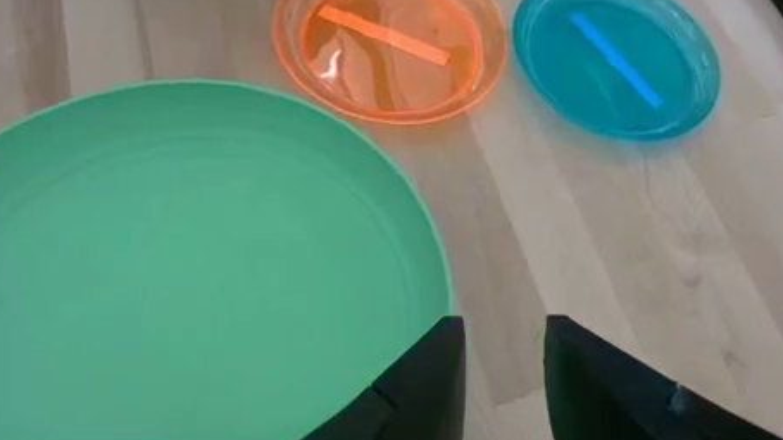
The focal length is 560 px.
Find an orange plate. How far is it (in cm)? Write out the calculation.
Pixel: (388, 37)
Edges: (275, 18), (505, 50)
Span in pixels = √((505 − 275)² + (50 − 18)²) = 232 px
Real span ≈ 15.9 cm
Distance = focal length × real span / span in pixels = 560 × 15.9 / 232 = 38.4 cm
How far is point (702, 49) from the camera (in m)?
0.42
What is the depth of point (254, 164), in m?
0.31
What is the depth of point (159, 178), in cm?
29.5
